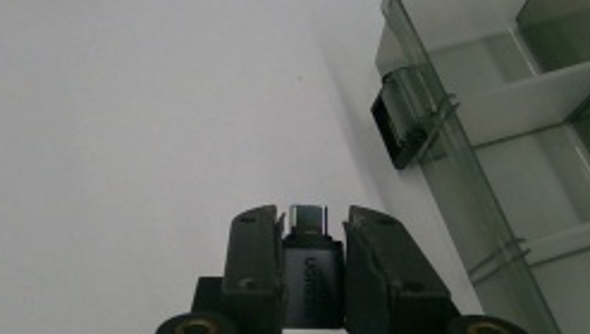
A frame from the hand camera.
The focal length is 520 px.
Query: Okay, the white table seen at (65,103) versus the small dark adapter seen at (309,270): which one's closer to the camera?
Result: the small dark adapter
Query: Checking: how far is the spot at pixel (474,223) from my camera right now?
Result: 0.165 metres
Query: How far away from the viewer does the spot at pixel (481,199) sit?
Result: 0.156 metres
